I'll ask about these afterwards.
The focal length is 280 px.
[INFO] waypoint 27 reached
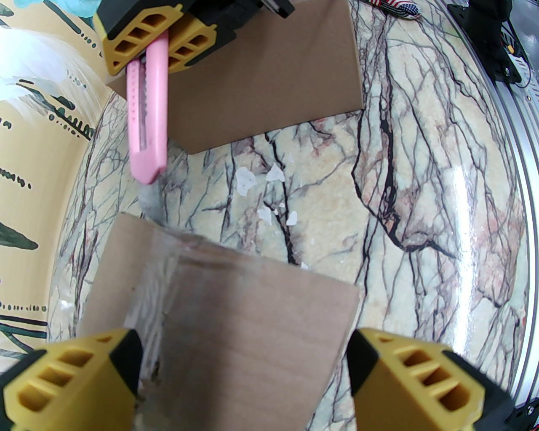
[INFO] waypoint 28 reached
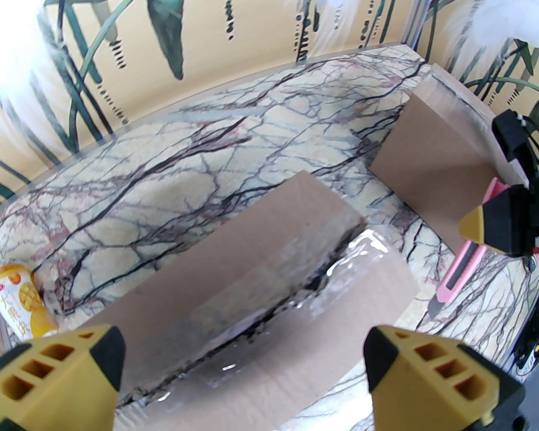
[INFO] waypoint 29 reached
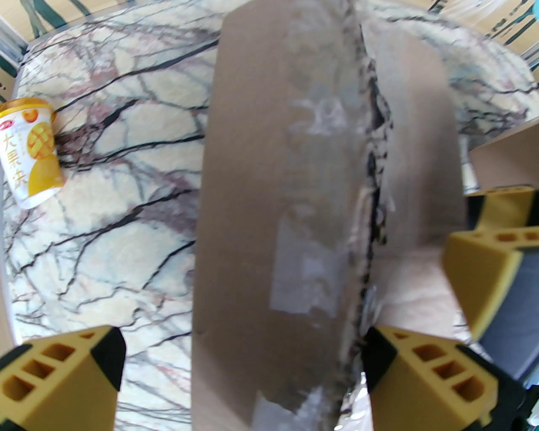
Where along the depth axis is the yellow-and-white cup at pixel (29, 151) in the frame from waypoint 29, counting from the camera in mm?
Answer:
221 millimeters
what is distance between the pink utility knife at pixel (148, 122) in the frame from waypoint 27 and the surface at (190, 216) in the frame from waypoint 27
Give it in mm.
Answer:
212 millimeters
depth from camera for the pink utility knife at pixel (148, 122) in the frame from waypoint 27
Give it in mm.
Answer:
129 millimeters
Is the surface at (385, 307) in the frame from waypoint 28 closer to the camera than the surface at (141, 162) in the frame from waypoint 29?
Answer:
Yes
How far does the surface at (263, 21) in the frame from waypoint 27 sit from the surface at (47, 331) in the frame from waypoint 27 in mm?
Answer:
581 millimeters
